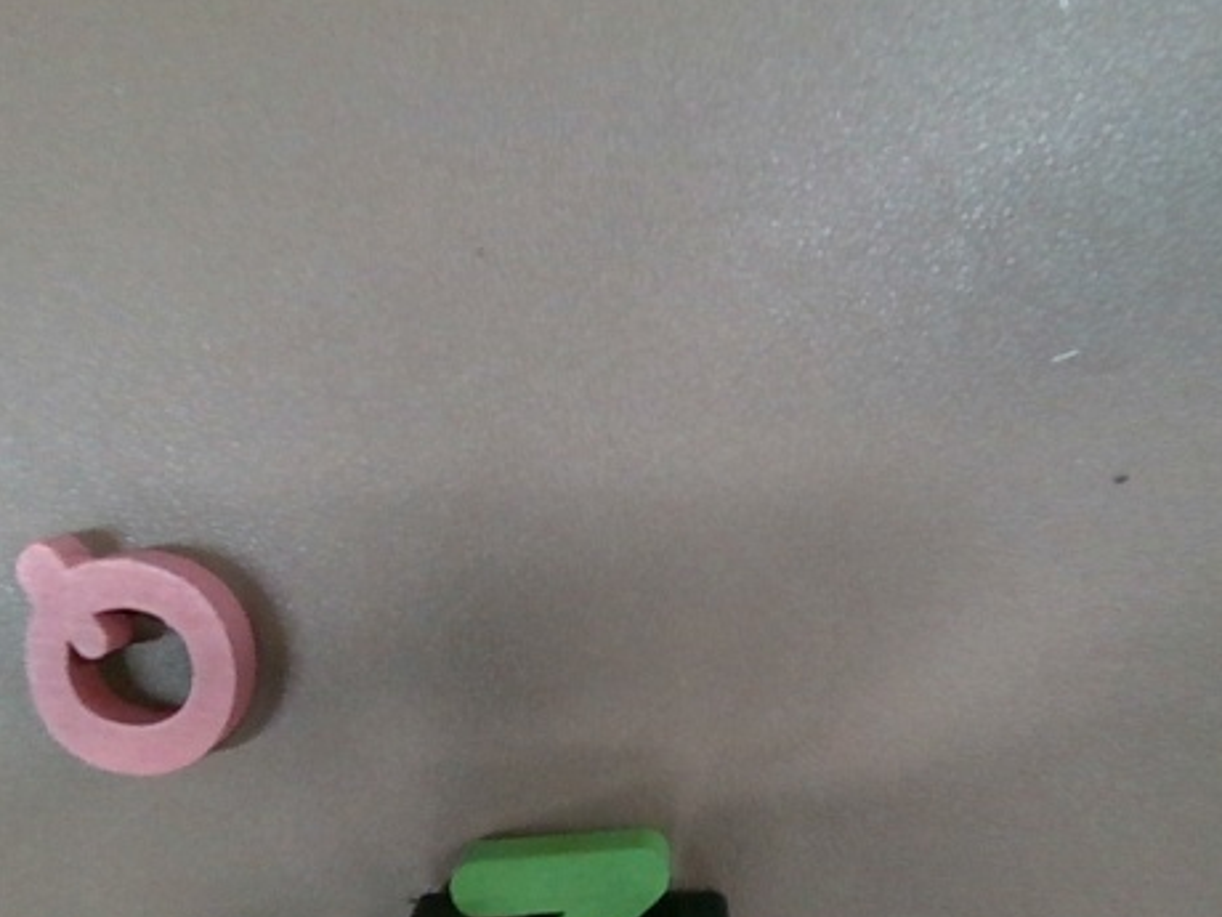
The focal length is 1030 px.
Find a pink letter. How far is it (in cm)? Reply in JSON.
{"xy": [86, 596], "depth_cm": 14.7}
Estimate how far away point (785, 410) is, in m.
0.143
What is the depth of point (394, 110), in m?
0.140
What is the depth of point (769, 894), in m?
0.155
